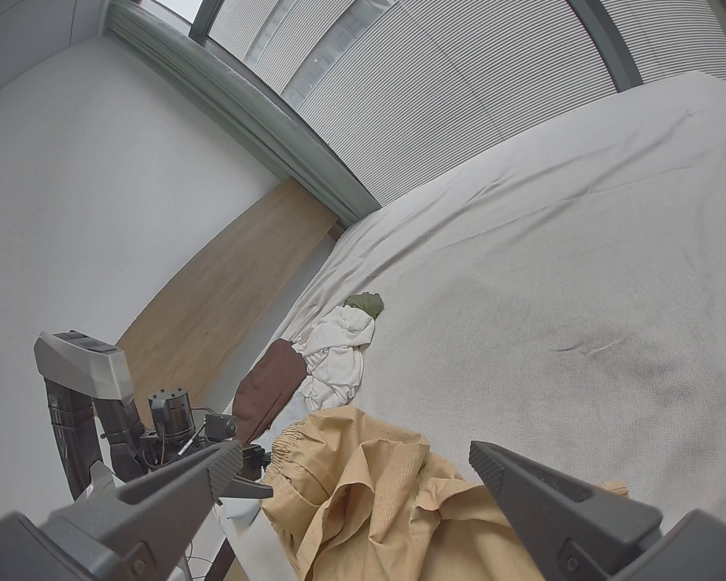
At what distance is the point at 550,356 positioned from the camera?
9.07 inches

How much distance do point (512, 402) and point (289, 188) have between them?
4.768ft

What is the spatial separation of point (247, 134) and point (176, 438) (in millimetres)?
1536

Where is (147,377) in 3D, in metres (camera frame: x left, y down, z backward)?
(0.785, 0.293, -0.674)

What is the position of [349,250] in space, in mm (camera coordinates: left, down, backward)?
(61, -177, -1103)

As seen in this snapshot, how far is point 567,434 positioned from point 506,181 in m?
0.617

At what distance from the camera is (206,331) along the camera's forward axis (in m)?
0.868

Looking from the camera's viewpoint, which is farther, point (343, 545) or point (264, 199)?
point (264, 199)

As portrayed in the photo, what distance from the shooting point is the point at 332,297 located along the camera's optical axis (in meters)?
0.830

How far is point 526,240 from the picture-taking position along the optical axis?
382 mm

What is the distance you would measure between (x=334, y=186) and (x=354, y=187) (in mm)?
107

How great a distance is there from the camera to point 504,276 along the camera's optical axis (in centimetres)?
36.8

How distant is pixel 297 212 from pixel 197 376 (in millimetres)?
969

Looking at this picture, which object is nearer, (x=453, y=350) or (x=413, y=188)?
(x=453, y=350)

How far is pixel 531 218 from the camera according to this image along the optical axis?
41.1cm

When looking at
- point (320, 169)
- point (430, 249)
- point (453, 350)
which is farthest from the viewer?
point (320, 169)

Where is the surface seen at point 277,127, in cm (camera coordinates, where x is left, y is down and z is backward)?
(43.3, -85.4, -113.4)

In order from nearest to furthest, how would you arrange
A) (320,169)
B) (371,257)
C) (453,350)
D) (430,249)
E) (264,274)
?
(453,350) → (430,249) → (371,257) → (264,274) → (320,169)

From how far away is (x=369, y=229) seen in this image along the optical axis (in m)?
1.142

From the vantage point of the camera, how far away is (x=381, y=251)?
818mm

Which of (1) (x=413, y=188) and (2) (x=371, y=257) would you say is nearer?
(2) (x=371, y=257)

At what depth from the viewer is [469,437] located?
23.2 centimetres

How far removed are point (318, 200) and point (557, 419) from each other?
4.953ft
